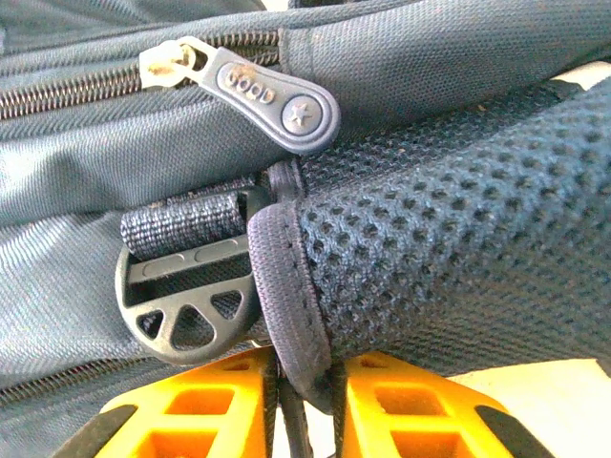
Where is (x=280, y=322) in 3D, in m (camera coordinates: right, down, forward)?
(-0.004, 0.019, 0.073)

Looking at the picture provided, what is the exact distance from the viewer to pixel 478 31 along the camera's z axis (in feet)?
0.301

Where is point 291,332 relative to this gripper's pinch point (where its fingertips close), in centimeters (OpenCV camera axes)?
(-0.3, -1.3, -1.9)

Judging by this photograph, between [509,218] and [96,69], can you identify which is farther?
[96,69]

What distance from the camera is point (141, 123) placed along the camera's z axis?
0.108 m

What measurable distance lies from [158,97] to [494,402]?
4.34 inches

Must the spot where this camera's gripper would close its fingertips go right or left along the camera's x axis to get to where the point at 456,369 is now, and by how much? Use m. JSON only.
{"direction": "right", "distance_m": 0.037}

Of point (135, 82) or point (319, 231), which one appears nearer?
point (319, 231)

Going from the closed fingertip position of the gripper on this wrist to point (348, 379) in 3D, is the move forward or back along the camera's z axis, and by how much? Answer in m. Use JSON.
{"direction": "back", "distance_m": 0.022}

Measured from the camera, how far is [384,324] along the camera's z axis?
0.072 metres

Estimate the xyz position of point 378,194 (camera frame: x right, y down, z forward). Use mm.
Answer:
(16, -7, 78)

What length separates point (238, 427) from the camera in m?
0.057

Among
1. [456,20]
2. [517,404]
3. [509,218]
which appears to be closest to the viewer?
[509,218]

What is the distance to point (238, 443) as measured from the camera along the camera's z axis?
0.053 metres

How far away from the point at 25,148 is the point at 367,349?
4.29 inches

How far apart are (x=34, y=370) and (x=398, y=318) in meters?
0.097

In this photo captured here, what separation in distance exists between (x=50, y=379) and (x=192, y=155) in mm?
74

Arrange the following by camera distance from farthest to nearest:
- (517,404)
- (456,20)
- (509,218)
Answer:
(517,404) > (456,20) > (509,218)

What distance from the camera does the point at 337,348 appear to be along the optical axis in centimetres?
7.4

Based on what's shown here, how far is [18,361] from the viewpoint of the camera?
99mm

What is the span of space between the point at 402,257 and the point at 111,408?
57 mm

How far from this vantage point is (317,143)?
98 millimetres

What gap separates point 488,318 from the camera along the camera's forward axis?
0.079 meters

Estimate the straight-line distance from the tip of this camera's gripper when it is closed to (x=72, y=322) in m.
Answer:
0.063

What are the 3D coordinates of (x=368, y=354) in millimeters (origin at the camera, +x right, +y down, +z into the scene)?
(14, 28, 82)
